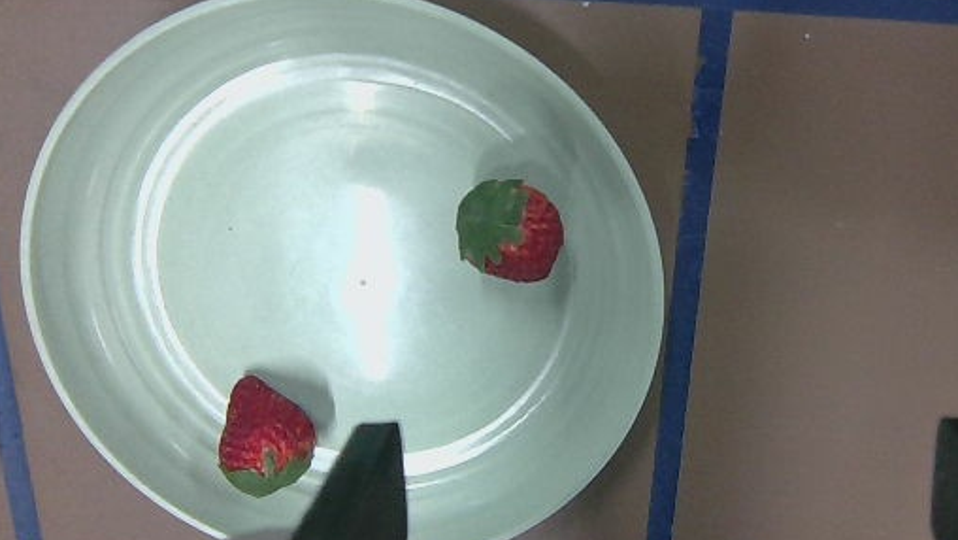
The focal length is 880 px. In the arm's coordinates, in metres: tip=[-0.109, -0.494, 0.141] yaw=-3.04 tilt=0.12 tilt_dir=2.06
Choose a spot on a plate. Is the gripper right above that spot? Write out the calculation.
Plate: pixel (251, 182)
Spot straight below the gripper: (629, 226)
Gap right in the image ≈ -0.119 m
Gap up in the image ≈ 0.014 m
Image right, in the arm's axes = (cos(yaw), sin(yaw)) = (cos(-3.04), sin(-3.04)) = (-0.995, -0.101)
Image up, in the arm's axes = (-sin(yaw), cos(yaw)) = (0.101, -0.995)
Move = gap right * image right + gap up * image up = -0.119 * (-0.995, -0.101) + 0.014 * (0.101, -0.995) = (0.120, -0.002) m
New position = tip + move = (-0.109, -0.494) + (0.120, -0.002) = (0.011, -0.496) m
Length of the move = sqrt(0.120^2 + (-0.002)^2) = 0.120 m
Lined up (within 0.02 m)? 0.120 >= 0.02, so no
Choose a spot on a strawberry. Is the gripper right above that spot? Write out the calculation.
Strawberry: pixel (510, 229)
Spot straight below the gripper: (629, 226)
Gap right in the image ≈ -0.036 m
Gap up in the image ≈ 0.005 m
Image right, in the arm's axes = (cos(yaw), sin(yaw)) = (cos(-3.04), sin(-3.04)) = (-0.995, -0.101)
Image up, in the arm's axes = (-sin(yaw), cos(yaw)) = (0.101, -0.995)
Move = gap right * image right + gap up * image up = -0.036 * (-0.995, -0.101) + 0.005 * (0.101, -0.995) = (0.036, -0.001) m
New position = tip + move = (-0.109, -0.494) + (0.036, -0.001) = (-0.073, -0.495) m
Length of the move = sqrt(0.036^2 + (-0.001)^2) = 0.036 m
Lined up (within 0.02 m)? 0.036 >= 0.02, so no
